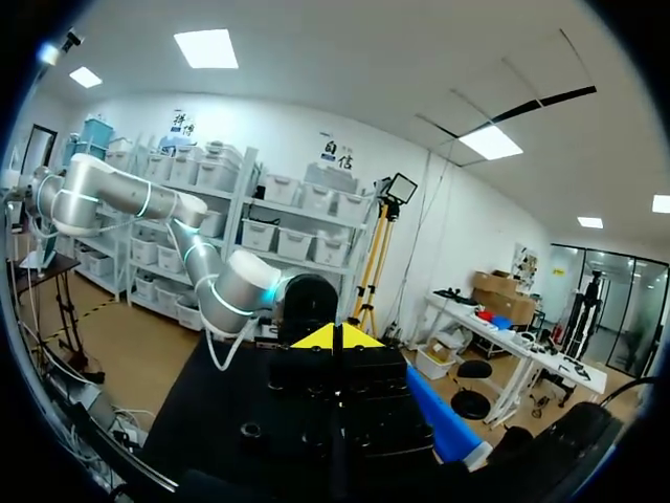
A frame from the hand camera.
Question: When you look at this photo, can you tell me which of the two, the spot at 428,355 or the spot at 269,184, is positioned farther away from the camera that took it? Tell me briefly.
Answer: The spot at 428,355 sits farther back.

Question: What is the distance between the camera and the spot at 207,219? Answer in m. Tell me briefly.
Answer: Approximately 1.70 m.

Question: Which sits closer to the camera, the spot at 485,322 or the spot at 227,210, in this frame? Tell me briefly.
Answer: Looks like the spot at 485,322.

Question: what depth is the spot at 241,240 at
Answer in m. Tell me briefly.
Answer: Roughly 1.81 m.

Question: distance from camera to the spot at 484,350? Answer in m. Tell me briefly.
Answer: It's about 2.62 m away.

